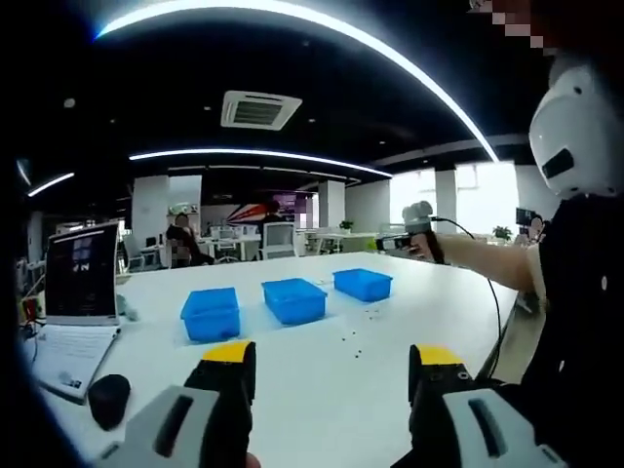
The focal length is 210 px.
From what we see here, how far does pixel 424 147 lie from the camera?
11.254ft

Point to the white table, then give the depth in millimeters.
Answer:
[322,380], 242 millimeters

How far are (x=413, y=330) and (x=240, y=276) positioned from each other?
68.4 cm

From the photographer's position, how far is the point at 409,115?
7.821ft

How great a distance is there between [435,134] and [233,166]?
4109mm

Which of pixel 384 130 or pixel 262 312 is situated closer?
pixel 262 312

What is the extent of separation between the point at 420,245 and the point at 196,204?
415.6 centimetres

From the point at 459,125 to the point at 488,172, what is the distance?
1.711 metres

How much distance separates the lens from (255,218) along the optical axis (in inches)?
181.27

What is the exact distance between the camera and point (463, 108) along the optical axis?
5.733ft

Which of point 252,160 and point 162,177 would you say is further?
point 252,160

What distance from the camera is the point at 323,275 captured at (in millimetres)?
825

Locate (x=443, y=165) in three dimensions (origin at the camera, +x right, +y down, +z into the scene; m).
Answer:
(2.843, -2.133, 4.093)

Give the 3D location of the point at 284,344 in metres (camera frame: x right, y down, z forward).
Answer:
(-0.074, 0.161, 0.332)

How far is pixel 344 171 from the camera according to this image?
487.5cm

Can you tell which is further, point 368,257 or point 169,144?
point 169,144

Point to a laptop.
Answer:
[80, 274]

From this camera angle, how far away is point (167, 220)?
305.9 centimetres

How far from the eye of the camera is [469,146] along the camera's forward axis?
2.812 m
